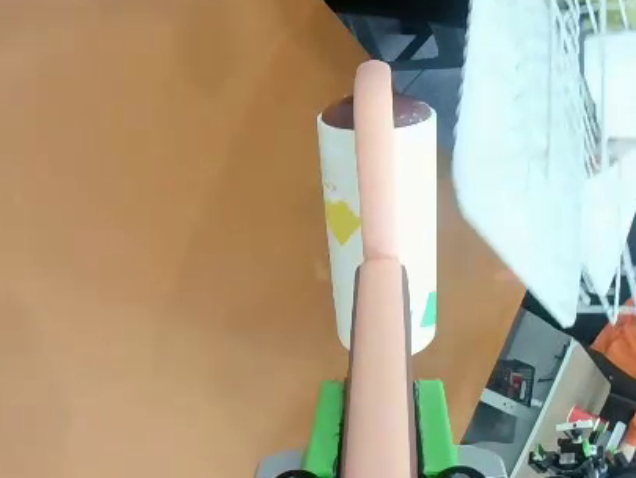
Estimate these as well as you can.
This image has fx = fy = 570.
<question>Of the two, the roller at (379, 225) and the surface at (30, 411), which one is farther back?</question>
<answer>That would be the surface at (30, 411).</answer>
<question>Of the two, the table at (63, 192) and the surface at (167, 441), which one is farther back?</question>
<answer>That would be the surface at (167, 441).</answer>
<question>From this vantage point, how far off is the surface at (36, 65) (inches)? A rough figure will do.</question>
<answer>Roughly 13 in.</answer>
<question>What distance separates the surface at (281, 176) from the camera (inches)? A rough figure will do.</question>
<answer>Close to 21 in.</answer>
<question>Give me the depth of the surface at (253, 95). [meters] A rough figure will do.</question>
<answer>I'd estimate 0.48 m.</answer>
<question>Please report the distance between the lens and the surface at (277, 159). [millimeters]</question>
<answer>Looks like 518 mm.</answer>
